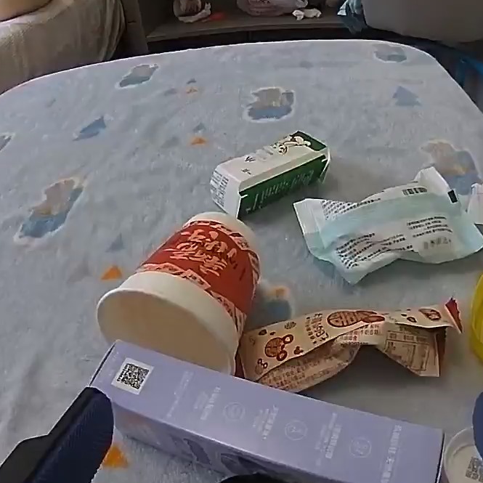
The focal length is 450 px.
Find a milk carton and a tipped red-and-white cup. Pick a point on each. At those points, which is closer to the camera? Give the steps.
Milk carton: pixel (269, 176), depth: about 30.4 cm
Tipped red-and-white cup: pixel (182, 285), depth: about 19.0 cm
Compare the depths: 19.0 < 30.4
Closer to the camera: tipped red-and-white cup
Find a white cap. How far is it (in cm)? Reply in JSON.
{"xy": [469, 468], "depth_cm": 18.9}
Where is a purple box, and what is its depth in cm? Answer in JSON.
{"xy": [277, 438], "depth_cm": 16.3}
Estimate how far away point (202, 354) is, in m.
0.196
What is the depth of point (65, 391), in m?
0.225
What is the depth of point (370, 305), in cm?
26.1
